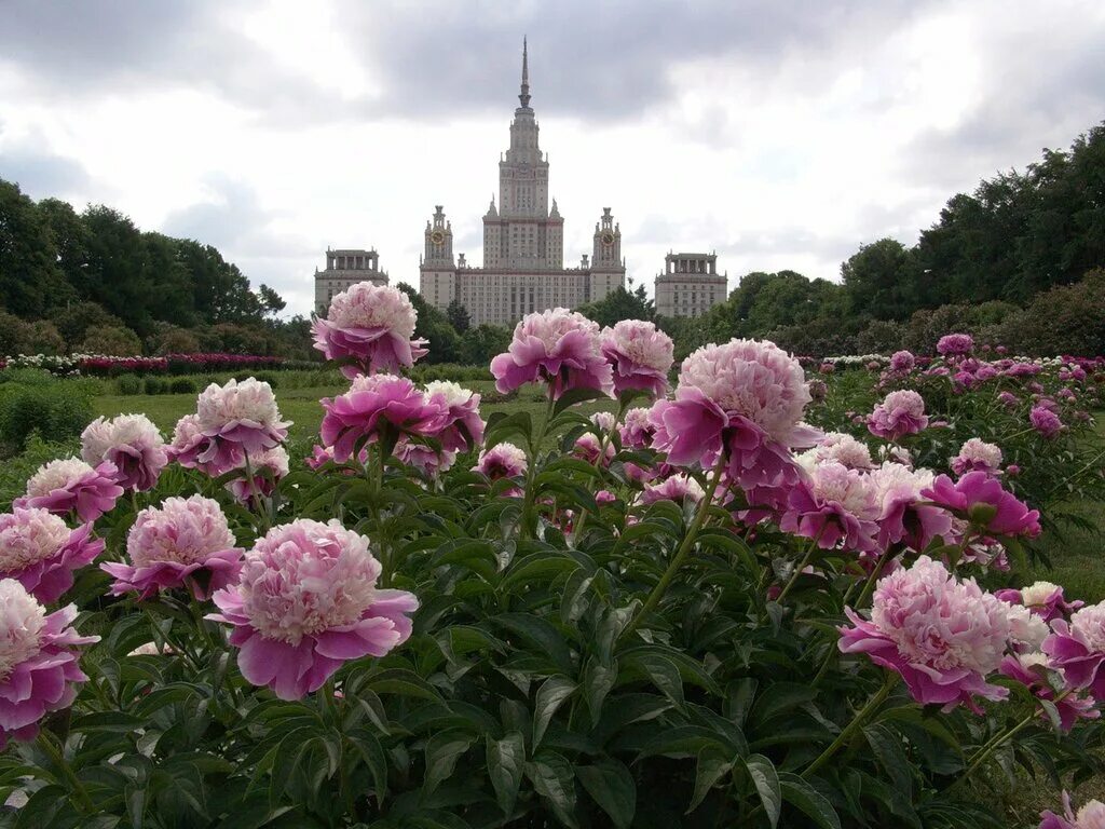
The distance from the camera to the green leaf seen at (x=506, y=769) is 104.8 centimetres.
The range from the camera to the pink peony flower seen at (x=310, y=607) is 103.5 centimetres.
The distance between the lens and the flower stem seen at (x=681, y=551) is 106.6 centimetres.
